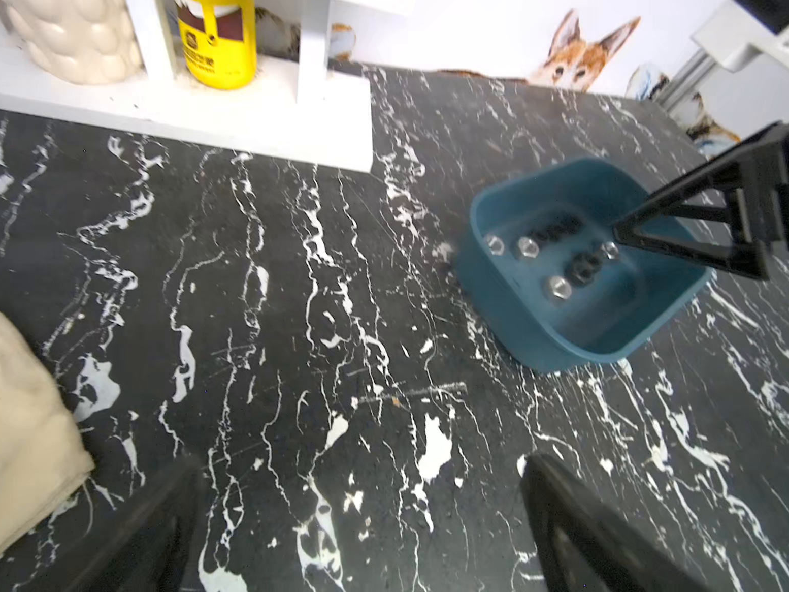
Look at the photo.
### Along the gripper's pointing direction, would the silver nut @ (529, 247) lie beyond a 6 inches advance? Reply YES or NO.
YES

### The yellow bottle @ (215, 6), relative to the gripper: left side or right side?
left

### Side offset from my fingertips to the silver nut @ (529, 247)? Use inches.
6.9 inches to the right

